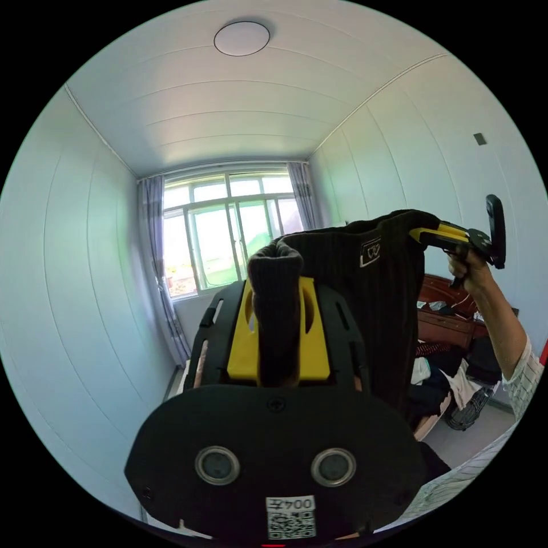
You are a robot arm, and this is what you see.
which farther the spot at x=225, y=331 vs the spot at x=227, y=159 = the spot at x=227, y=159
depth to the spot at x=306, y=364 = 0.2 feet
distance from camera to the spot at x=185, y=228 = 8.7 feet
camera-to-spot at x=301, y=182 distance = 10.4 feet
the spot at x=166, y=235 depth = 8.4 feet
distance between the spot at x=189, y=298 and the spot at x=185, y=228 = 4.3 feet
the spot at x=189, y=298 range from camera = 8.7 feet
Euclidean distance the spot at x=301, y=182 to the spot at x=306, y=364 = 12.6 feet
